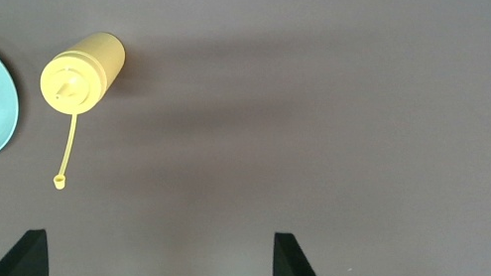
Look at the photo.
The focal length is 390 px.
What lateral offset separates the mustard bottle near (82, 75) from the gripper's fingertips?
Left 9.3 centimetres.
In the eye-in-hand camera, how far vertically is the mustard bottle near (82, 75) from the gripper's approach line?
Up 5.9 centimetres.
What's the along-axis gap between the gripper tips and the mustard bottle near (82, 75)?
22.7 centimetres.
